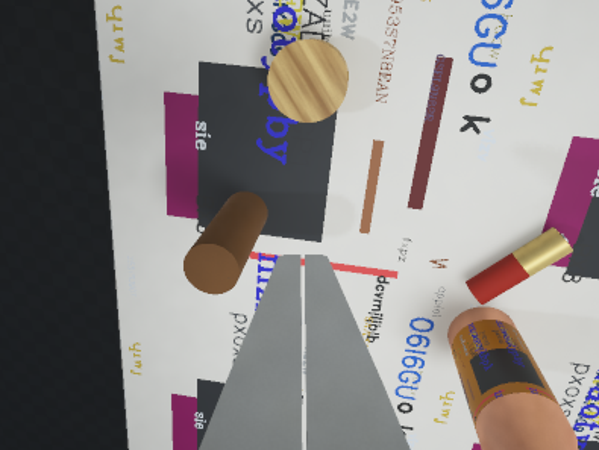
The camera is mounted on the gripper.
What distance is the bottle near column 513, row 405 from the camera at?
I'd estimate 23.4 cm.
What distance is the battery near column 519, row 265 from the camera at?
I'd estimate 27.7 cm.
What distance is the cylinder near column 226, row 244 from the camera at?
I'd estimate 22.8 cm.
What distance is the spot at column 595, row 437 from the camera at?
I'd estimate 34.6 cm.
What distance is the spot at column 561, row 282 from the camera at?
I'd estimate 29.6 cm.
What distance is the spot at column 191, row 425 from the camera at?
I'd estimate 39.2 cm.
